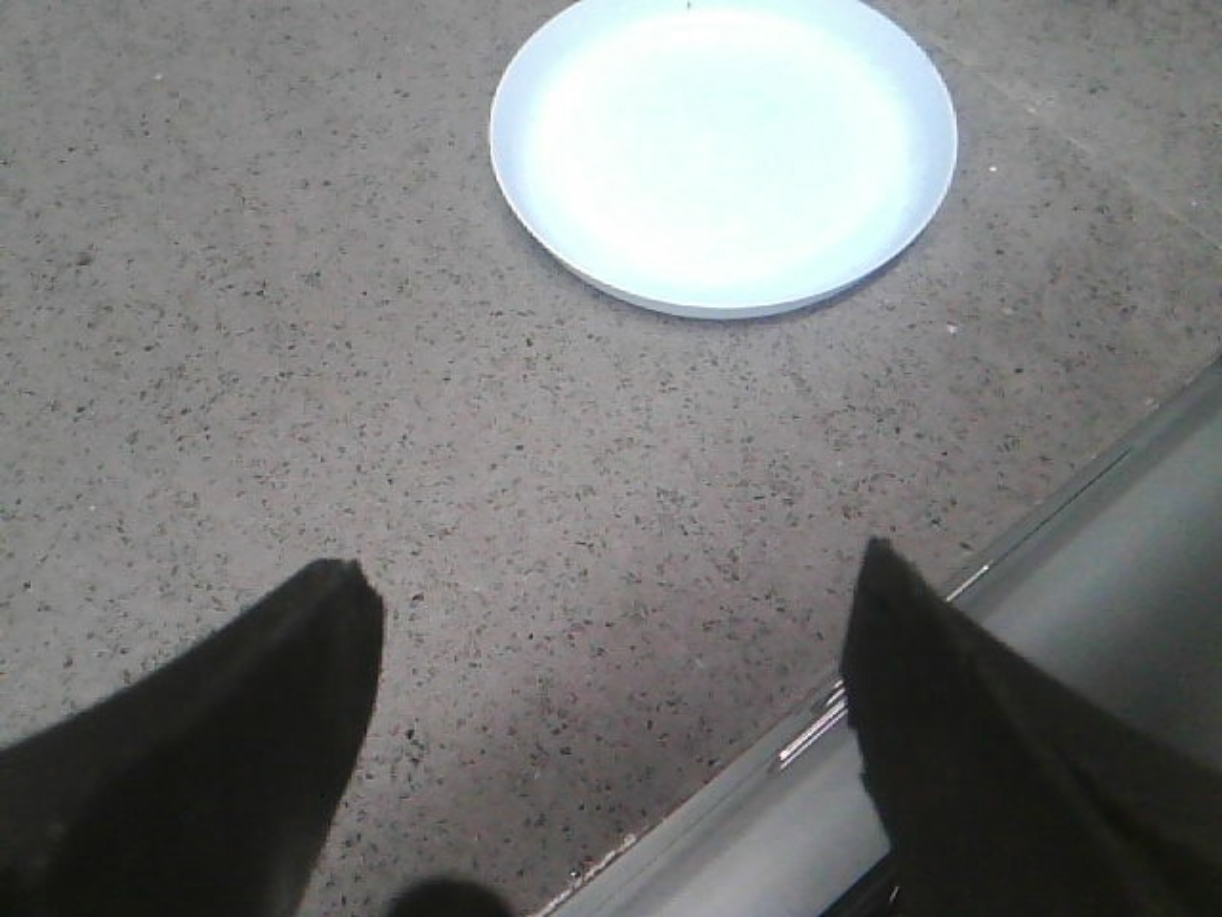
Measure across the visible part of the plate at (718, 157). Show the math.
Actual size ≈ 17.8 cm
Edges: (493, 159), (953, 159)
Size in the image = 953 − 493 = 460 px
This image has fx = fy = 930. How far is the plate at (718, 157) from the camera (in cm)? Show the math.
Depth = focal length × actual size ÷ size in the image = 930 × 17.8 ÷ 460 = 36.0 cm
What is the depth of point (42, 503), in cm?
32.3
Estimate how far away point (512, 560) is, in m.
0.307
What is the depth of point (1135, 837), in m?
0.067
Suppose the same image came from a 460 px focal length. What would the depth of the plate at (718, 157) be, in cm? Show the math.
Depth = focal length × actual size ÷ size in the image = 460 × 17.8 ÷ 460 = 17.8 cm
